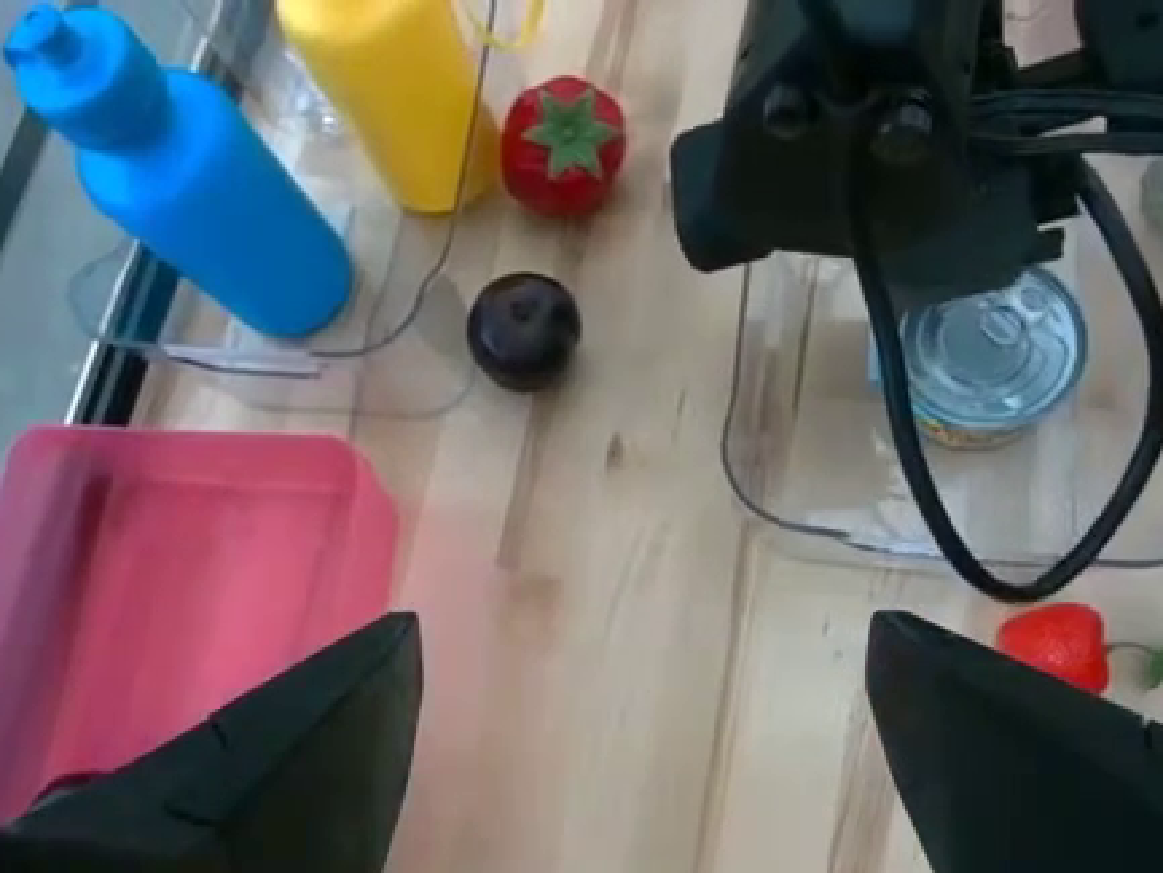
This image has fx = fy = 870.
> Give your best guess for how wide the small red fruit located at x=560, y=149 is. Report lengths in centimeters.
6.0 centimeters
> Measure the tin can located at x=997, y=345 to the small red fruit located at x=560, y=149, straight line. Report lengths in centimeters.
22.3 centimeters
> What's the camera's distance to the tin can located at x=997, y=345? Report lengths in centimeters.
38.4 centimeters
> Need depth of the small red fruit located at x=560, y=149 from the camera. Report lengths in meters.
0.424 meters
